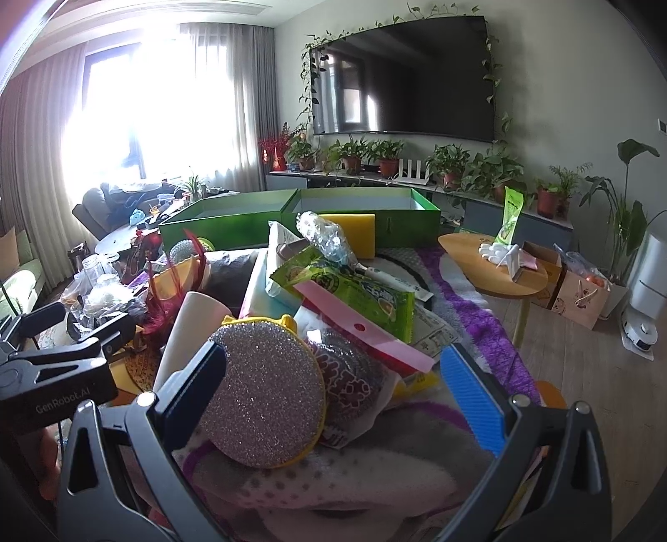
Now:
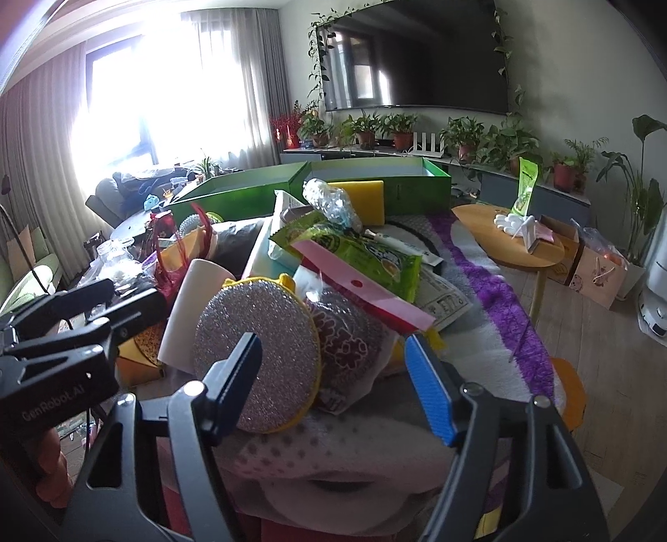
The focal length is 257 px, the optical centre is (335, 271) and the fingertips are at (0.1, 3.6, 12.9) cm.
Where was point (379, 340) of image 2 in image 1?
[379, 381]
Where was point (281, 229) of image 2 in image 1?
[280, 268]
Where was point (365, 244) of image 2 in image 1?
[362, 283]
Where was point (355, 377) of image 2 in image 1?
[357, 414]
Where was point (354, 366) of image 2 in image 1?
[357, 405]
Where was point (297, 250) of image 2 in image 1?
[297, 291]
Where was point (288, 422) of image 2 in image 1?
[293, 458]
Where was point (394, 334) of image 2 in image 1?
[395, 375]
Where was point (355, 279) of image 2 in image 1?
[357, 323]
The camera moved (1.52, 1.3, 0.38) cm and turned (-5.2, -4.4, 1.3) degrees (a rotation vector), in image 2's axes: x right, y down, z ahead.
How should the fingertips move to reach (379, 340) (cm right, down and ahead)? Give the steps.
Same point in image 1: (379, 381)
Lens distortion: too large to triangulate
Estimated depth ≈ 15.0 cm
Right of the camera ≈ 2.7 cm
Down from the camera ≈ 4.2 cm
Offset = (right, down, depth) − fingertips = (2.7, 4.2, 15.0) − (0.1, 3.6, 12.9) = (2.6, 0.6, 2.1) cm
Would closing now pinch that exact spot? no
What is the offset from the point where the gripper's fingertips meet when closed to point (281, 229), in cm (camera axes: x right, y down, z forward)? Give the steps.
Same point in image 1: (280, 268)
Lens distortion: small
Corrected for the turn = (280, 268) rotated by (5.2, 4.4, -1.3) degrees = (300, 246)
Parallax in x = 300 − 281 = 19 px
Pixels from centre = 300 − 335 = -35 px
Depth = (focal length × move right − pixels from centre × move ahead) ÷ parallax = (257 × 1.52 − (-35) × 0.38) ÷ 19 = (390.64 − (-13.3)) ÷ 19 = 403.94 ÷ 19 = 21.3 cm
Right of the camera = (x − centre x) × depth ÷ focal length = (281 − 335) × 21.3 ÷ 257 = -4.5 cm
Down from the camera = (y − centre y) × depth ÷ focal length = (229 − 271) × 21.3 ÷ 257 = -3.5 cm
Offset = (right, down, depth) − fingertips = (-4.5, -3.5, 21.3) − (0.1, 3.6, 12.9) = (-4.6, -7.1, 8.4) cm
Would closing now pinch that exact spot? no
